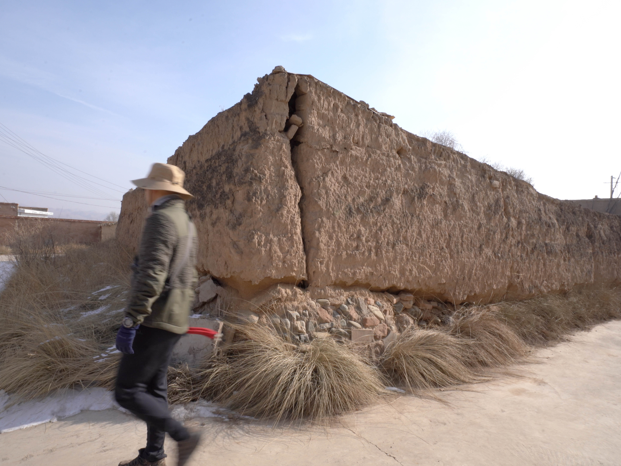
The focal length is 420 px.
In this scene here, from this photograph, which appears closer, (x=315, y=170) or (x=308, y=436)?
(x=308, y=436)

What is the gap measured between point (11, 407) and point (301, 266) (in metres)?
2.44

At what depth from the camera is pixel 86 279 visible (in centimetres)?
599

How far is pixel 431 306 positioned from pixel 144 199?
5.98m

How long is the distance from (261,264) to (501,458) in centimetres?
217

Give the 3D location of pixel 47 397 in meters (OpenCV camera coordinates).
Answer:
(-1.99, 1.24, 3.07)

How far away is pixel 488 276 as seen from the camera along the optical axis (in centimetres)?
523

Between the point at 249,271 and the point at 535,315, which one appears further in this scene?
the point at 535,315

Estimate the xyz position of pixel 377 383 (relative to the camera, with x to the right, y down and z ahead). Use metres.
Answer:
(0.54, 1.24, 3.44)

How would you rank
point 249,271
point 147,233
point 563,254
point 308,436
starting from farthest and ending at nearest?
point 563,254 → point 249,271 → point 308,436 → point 147,233

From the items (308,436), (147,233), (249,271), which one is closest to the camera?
(147,233)

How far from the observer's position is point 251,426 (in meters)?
2.82

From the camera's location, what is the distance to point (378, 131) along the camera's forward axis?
4481 millimetres

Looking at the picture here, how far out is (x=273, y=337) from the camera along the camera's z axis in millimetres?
3380

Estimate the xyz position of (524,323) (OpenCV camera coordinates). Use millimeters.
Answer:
(2665, 1127, 5287)

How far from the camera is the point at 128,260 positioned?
7.00 meters

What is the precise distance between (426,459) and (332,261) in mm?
1868

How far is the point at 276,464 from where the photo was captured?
2.38 meters

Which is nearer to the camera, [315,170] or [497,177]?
[315,170]

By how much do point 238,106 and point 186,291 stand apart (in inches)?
92.2

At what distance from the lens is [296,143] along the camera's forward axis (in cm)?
406

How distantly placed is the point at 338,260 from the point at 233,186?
1202mm

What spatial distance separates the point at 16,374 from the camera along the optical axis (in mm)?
3174
